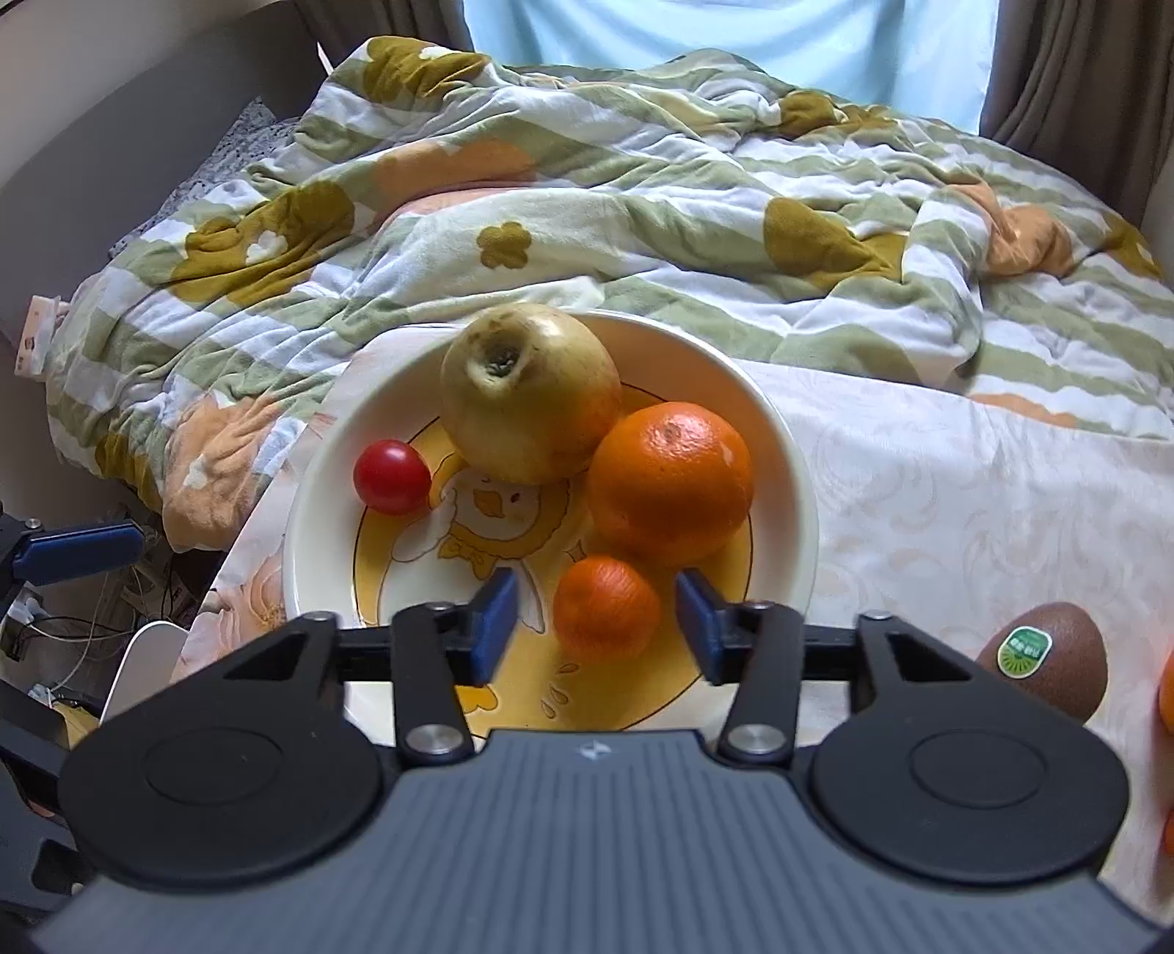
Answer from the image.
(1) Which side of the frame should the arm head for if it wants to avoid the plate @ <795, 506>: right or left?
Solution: left
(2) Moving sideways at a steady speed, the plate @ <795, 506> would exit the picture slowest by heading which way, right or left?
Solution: left
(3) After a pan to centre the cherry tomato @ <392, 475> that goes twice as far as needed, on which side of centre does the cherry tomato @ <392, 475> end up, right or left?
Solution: right
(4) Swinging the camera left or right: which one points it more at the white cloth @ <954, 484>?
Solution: right
